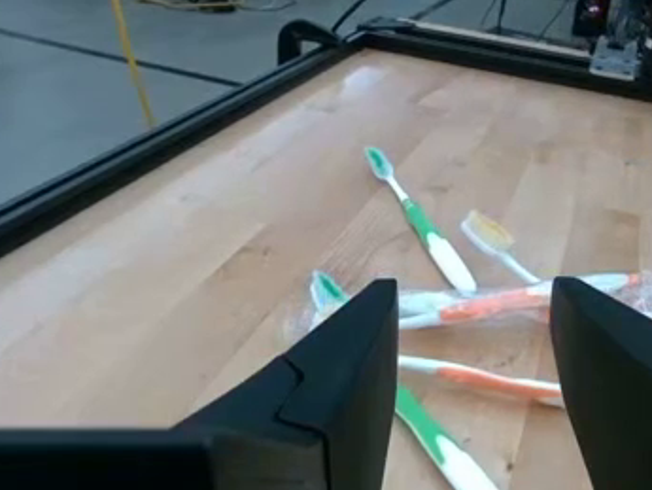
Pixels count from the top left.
Input: Please report the distance between the fingertips and the toothbrush @ (x=445, y=258). Measure in millimeters. Tell me briefly.
Output: Measured from the fingertips, the toothbrush @ (x=445, y=258) is 271 millimeters away.
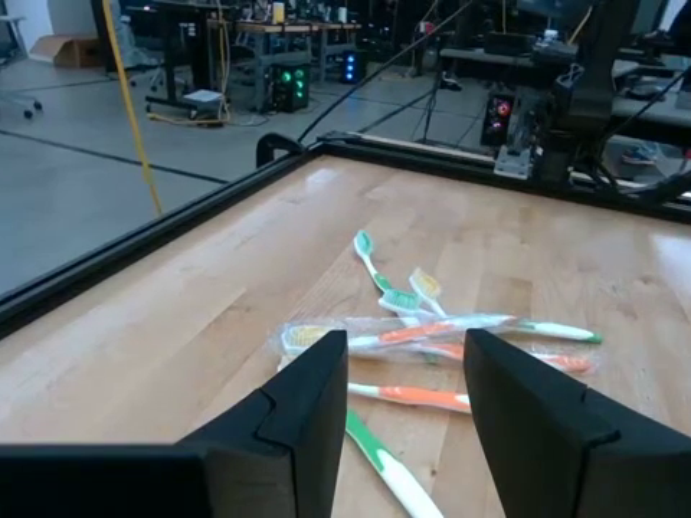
Input: Please report the distance between the fingertips and the toothbrush @ (x=367, y=441). Measure in millimeters. Tell me briefly.
Output: Measured from the fingertips, the toothbrush @ (x=367, y=441) is 175 millimeters away.
